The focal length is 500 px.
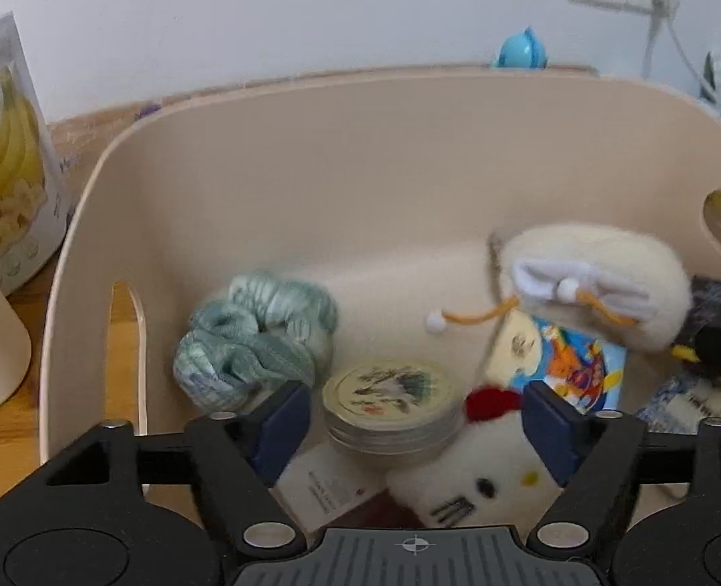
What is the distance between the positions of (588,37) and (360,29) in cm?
28.4

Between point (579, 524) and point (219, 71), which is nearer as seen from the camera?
point (579, 524)

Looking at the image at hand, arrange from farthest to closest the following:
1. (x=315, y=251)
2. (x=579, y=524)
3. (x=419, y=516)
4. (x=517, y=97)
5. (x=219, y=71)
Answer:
(x=219, y=71), (x=315, y=251), (x=517, y=97), (x=419, y=516), (x=579, y=524)

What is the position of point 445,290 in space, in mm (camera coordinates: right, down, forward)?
(46, -1, 270)

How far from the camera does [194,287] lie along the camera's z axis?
24.1cm

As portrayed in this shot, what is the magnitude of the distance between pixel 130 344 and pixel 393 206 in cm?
16.0

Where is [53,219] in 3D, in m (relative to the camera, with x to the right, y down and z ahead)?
(-0.210, -0.047, 0.291)

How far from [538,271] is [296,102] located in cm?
13.7

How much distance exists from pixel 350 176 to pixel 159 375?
125 millimetres

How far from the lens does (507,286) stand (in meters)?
0.244

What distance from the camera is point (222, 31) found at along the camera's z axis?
0.407 meters

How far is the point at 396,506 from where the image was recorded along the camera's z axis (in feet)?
0.639

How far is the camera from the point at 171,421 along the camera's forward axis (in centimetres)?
18.4

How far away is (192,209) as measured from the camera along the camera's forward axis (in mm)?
216

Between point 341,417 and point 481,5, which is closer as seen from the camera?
point 341,417

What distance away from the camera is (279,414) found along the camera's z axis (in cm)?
11.8

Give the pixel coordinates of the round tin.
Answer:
(388,398)

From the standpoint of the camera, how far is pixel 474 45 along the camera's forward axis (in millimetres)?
481
